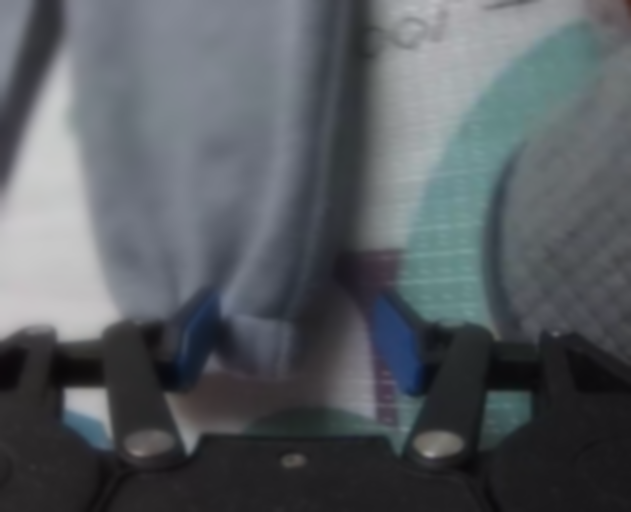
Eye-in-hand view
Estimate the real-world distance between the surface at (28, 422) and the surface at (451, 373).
7.2 cm
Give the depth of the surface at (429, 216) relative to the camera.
14.1 cm
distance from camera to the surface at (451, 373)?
8.6 cm
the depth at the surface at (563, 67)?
12.1 cm
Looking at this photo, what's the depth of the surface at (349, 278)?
15.1 cm
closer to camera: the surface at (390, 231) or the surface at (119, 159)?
The surface at (390, 231)
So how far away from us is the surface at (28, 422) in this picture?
6.2 cm
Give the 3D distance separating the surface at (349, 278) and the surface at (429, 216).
3.1 cm
